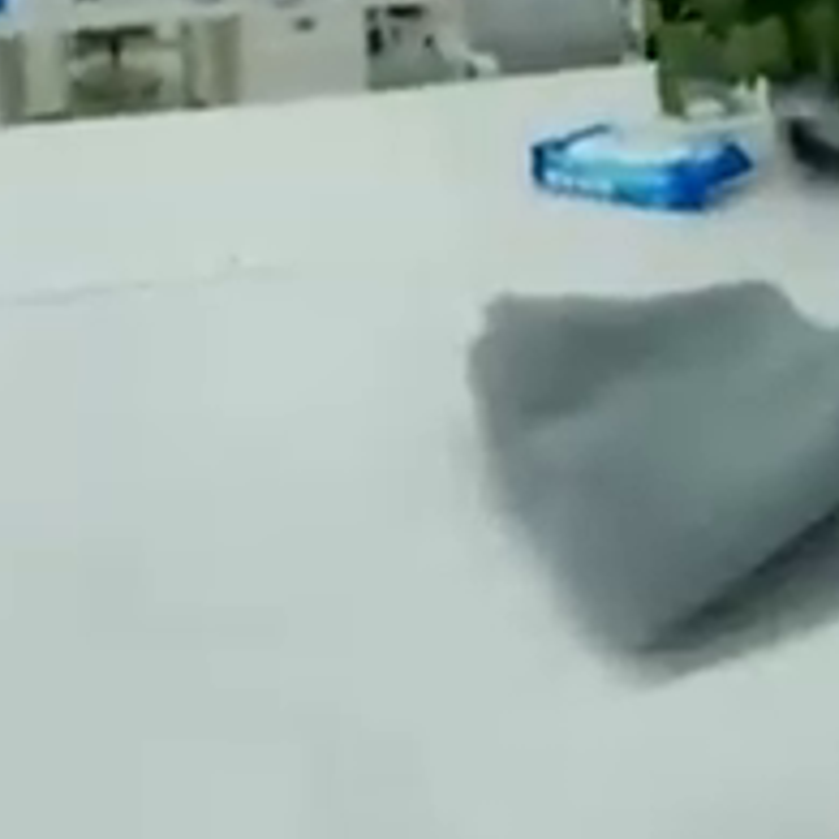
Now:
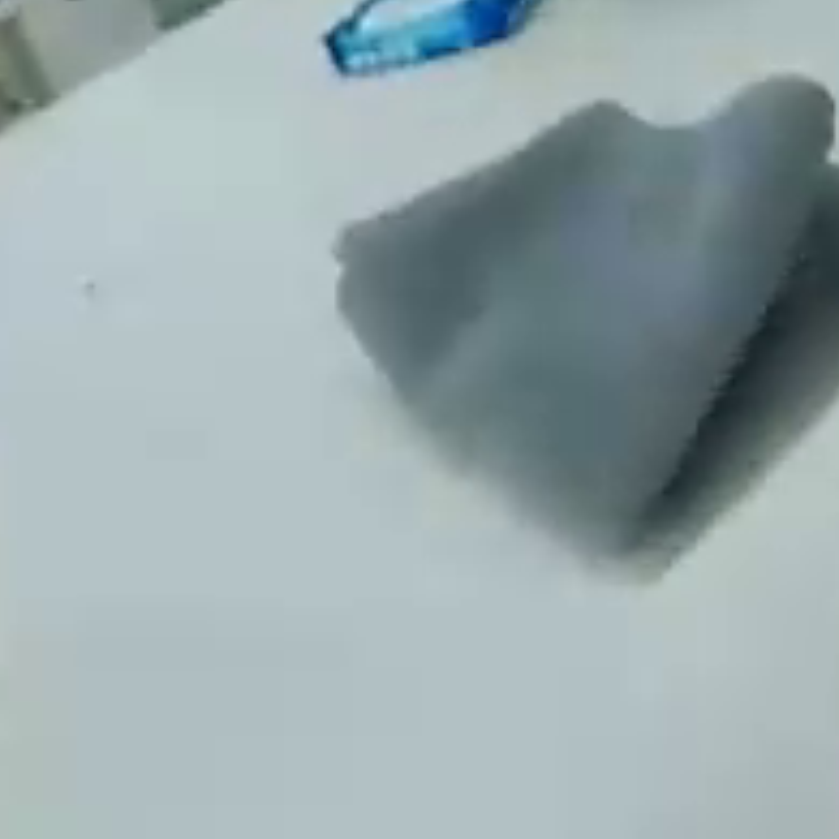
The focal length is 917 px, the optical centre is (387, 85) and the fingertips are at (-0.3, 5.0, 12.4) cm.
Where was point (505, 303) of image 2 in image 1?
[617, 412]
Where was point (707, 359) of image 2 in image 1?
[788, 513]
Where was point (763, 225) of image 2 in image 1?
out of view
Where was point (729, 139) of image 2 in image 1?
out of view
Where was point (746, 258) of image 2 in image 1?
out of view
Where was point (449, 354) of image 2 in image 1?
[552, 437]
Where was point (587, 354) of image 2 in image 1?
[674, 479]
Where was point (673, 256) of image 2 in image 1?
[782, 423]
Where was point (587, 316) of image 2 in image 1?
[686, 448]
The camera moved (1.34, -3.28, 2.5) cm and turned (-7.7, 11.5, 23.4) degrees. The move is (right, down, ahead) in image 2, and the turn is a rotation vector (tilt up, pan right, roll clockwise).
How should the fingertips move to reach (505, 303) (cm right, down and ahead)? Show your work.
In image 1: (617, 412)
Lens distortion: too large to triangulate
Depth ≈ 34.0 cm
Right of the camera ≈ 4.5 cm
Down from the camera ≈ 8.3 cm
Offset = (right, down, depth) − fingertips = (4.5, 8.3, 34.0) − (-0.3, 5.0, 12.4) = (4.8, 3.3, 21.6) cm
Between the fingers? no
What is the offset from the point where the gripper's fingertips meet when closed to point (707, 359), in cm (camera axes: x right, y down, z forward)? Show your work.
In image 1: (788, 513)
Lens distortion: too large to triangulate
Depth ≈ 26.8 cm
Right of the camera ≈ 10.1 cm
Down from the camera ≈ 8.6 cm
Offset = (right, down, depth) − fingertips = (10.1, 8.6, 26.8) − (-0.3, 5.0, 12.4) = (10.4, 3.6, 14.4) cm
Between the fingers? no
